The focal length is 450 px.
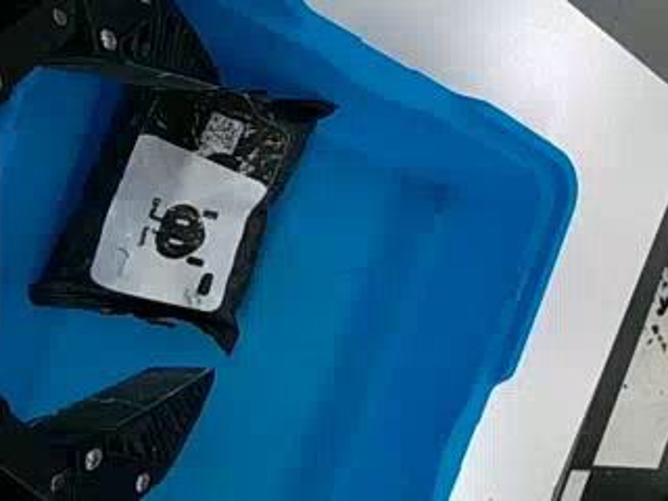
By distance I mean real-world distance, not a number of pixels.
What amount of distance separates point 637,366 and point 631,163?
156.8cm

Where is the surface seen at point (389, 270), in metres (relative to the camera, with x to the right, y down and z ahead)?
(0.034, 0.012, 0.276)

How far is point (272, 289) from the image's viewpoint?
0.25m

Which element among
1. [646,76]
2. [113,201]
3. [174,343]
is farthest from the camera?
[646,76]

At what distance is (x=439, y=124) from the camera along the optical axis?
7.74 inches

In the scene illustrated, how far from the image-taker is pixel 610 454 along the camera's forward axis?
1.58 meters

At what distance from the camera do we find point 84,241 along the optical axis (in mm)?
190

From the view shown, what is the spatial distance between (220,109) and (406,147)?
0.10 meters

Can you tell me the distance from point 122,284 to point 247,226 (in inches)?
2.20

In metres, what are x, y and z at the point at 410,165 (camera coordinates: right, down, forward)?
(0.044, -0.048, 0.254)

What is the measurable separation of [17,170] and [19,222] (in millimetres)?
21

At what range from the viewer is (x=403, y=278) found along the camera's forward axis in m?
0.28

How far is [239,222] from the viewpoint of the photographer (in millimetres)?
204

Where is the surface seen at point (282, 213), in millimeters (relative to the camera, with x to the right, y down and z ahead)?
(-27, -20, 248)

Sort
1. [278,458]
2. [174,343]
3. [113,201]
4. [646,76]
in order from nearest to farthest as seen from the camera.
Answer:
[113,201] → [174,343] → [278,458] → [646,76]

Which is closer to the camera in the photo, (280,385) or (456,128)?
(456,128)

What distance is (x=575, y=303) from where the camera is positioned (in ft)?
1.09

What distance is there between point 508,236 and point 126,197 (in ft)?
0.59

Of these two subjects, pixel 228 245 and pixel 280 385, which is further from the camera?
pixel 280 385

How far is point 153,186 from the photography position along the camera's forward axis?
18.7 centimetres

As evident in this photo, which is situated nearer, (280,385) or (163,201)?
(163,201)

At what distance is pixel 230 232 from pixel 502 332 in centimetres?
14.3

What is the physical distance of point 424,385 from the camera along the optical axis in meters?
0.26
